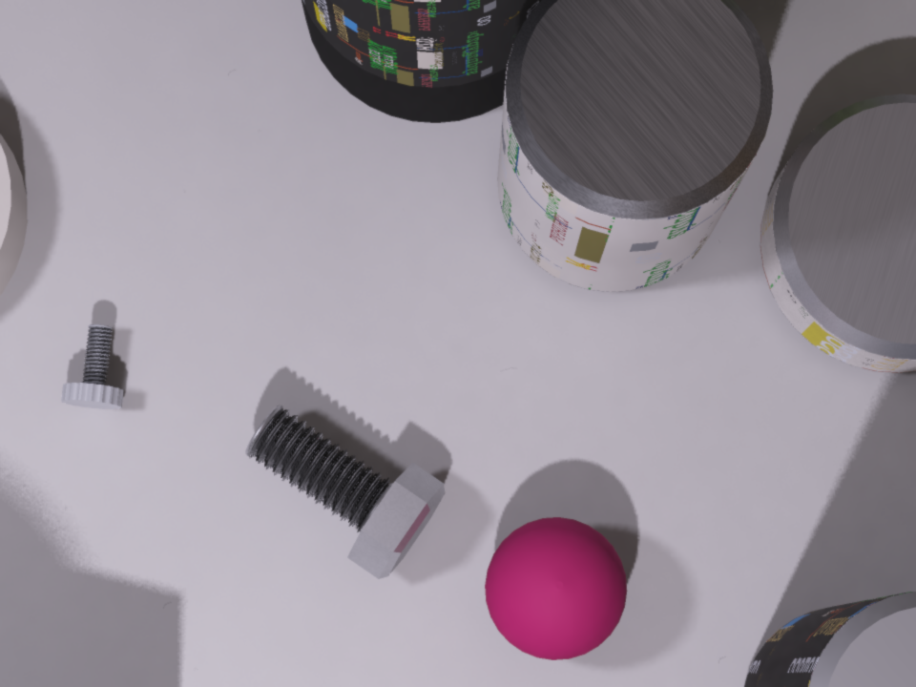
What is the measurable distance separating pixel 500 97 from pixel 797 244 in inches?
4.30

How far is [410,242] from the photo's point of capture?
25.18 inches

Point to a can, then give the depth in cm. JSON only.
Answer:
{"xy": [628, 134], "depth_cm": 53.2}

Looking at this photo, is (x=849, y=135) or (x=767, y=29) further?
(x=767, y=29)

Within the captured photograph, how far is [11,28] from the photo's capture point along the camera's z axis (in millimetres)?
652

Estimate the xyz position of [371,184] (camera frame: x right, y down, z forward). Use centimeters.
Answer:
(-2.8, -5.2, 64.3)

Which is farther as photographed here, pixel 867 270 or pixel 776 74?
pixel 776 74

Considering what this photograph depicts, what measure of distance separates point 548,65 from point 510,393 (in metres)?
0.133

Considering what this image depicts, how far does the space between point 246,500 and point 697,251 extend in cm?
16.5

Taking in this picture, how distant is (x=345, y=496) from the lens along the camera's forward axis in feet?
1.978

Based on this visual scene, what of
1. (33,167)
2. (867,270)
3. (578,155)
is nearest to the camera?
(578,155)

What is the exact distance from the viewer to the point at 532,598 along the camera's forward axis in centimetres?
57.9

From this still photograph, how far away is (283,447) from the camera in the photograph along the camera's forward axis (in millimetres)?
605

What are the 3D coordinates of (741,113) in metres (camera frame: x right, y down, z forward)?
(0.078, -0.063, 0.533)

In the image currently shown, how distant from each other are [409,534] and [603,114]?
0.146 m

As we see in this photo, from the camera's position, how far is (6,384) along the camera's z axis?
2.072ft

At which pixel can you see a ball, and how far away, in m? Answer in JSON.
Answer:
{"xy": [555, 589], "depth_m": 0.577}

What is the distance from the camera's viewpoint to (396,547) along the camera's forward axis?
23.29 inches

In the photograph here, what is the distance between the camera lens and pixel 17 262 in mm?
638
